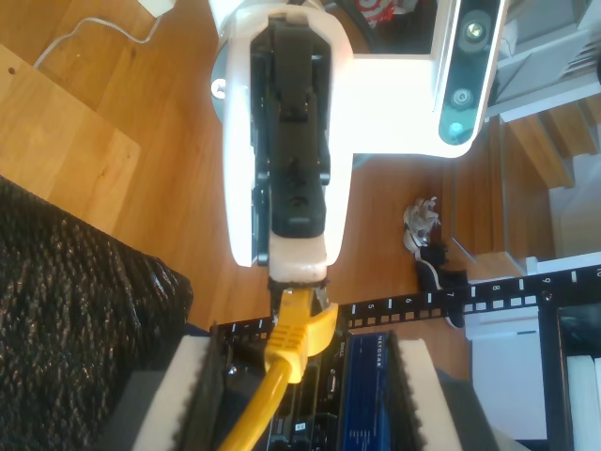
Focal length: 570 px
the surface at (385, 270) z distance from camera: 2.8 metres.
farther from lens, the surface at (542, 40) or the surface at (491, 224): The surface at (542, 40).
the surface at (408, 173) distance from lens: 3.2 metres.
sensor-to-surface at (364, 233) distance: 2.7 metres.
